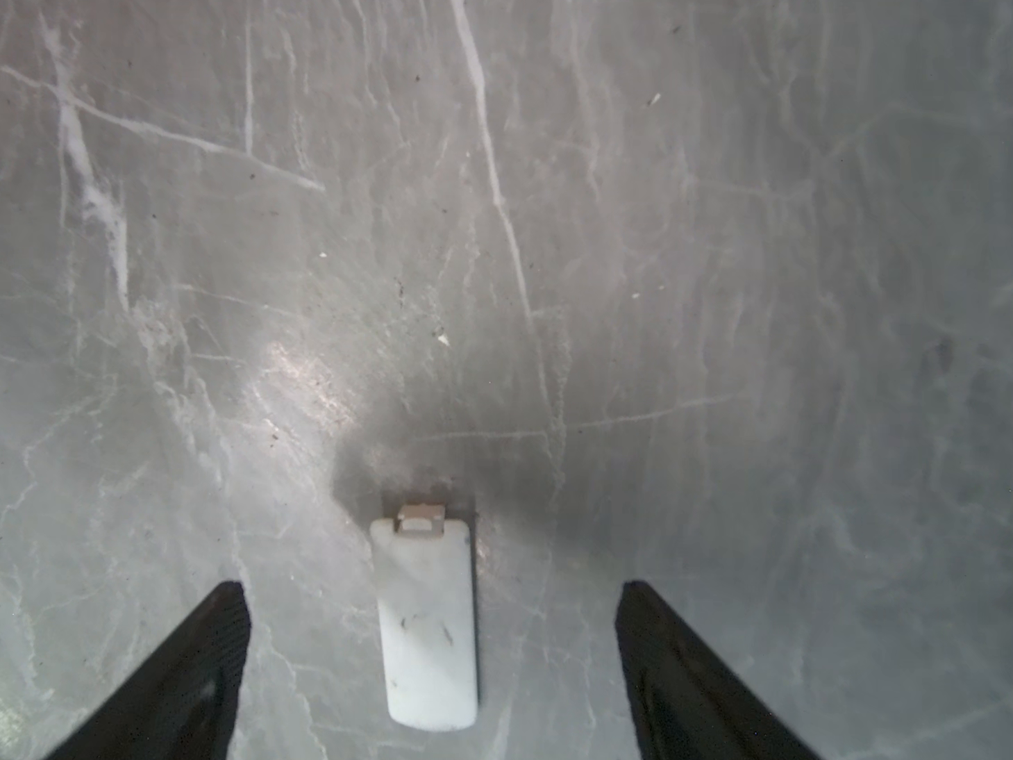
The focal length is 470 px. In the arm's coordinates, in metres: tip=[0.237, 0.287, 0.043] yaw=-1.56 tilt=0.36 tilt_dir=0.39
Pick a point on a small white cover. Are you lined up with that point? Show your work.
Small white cover: pixel (428, 642)
Spot straight below the gripper: (446, 546)
Gap right in the picture ≈ -0.005 m
Gap up in the picture ≈ -0.027 m
Picture right, in the arm's axes = (cos(yaw), sin(yaw)) = (cos(-1.56), sin(-1.56)) = (0.011, -1.000)
Picture up, in the arm's axes = (-sin(yaw), cos(yaw)) = (1.000, 0.011)
Move = gap right · picture right + gap up · picture up = -0.005 · (0.011, -1.000) + (-0.027) · (1.000, 0.011) = (-0.027, 0.005) m
Target = tip + move = (0.237, 0.287) + (-0.027, 0.005) = (0.210, 0.292) m
Length of the move = √((-0.027)² + 0.005²) = 0.027 m
Lined up (within 0.02 m)? 0.027 ≥ 0.02, so no
